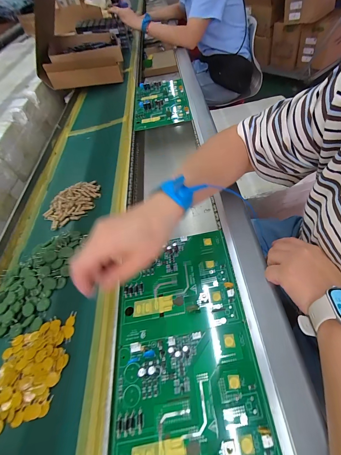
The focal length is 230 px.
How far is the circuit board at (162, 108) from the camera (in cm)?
67.1
